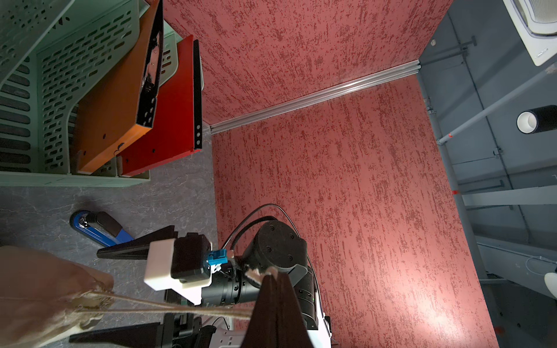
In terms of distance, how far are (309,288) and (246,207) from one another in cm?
64.8

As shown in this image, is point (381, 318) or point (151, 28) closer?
point (151, 28)

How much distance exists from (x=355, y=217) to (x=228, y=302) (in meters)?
0.652

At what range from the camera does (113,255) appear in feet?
0.757

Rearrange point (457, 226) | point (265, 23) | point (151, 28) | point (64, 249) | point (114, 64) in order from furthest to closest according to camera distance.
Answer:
1. point (457, 226)
2. point (265, 23)
3. point (64, 249)
4. point (114, 64)
5. point (151, 28)

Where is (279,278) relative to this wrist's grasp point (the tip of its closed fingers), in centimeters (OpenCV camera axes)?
(0.1, -0.5, -0.6)

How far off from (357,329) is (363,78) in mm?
923

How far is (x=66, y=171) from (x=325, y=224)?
2.507 ft

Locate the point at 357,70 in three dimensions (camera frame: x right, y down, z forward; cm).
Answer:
(31.7, -37.8, 76.6)

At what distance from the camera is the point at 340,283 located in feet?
2.504

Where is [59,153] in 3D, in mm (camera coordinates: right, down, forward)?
(-391, -33, 352)

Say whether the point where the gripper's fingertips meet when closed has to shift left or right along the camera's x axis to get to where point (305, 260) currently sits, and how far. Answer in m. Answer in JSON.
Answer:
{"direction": "right", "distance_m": 0.035}

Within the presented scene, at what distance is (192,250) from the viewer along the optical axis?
160 millimetres

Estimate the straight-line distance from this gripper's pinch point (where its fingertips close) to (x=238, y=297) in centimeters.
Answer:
19.3

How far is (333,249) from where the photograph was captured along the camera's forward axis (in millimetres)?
787

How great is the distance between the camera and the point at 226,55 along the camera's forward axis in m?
0.608

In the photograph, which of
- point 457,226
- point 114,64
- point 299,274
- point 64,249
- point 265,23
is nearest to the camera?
point 299,274

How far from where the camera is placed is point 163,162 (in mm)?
386

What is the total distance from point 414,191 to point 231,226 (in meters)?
0.775

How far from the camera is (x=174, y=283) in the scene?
0.500 feet

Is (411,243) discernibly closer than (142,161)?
No

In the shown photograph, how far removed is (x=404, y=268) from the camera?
70.8 centimetres

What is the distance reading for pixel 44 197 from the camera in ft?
1.218

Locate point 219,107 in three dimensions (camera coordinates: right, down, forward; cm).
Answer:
(-25.4, -27.6, 87.6)

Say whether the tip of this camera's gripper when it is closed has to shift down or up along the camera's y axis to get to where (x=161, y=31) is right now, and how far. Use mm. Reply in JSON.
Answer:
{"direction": "up", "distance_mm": 260}

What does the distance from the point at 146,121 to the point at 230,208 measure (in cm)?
72.1
